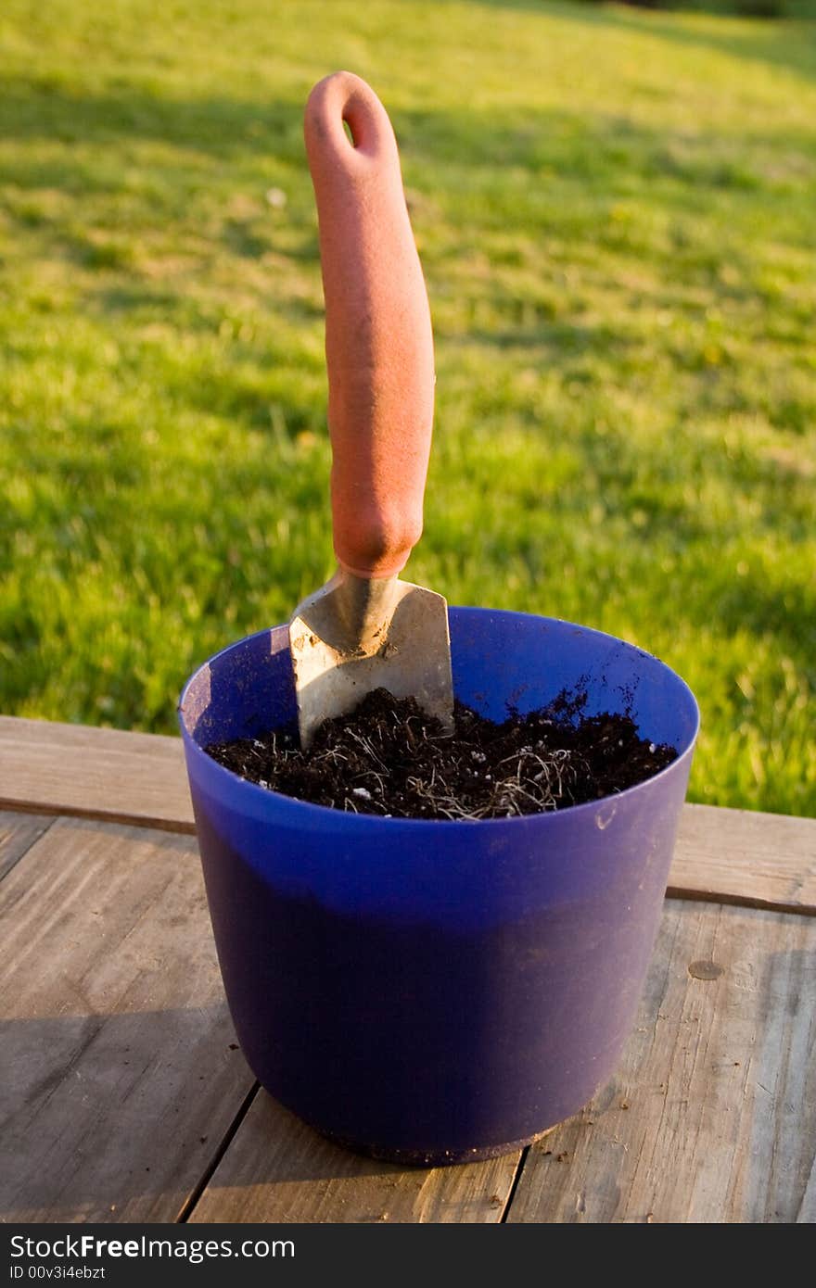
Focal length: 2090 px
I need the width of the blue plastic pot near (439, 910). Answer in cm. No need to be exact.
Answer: 20 centimetres
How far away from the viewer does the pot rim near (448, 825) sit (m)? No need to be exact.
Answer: 0.69 metres
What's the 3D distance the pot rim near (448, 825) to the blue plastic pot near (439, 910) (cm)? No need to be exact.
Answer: 4 centimetres
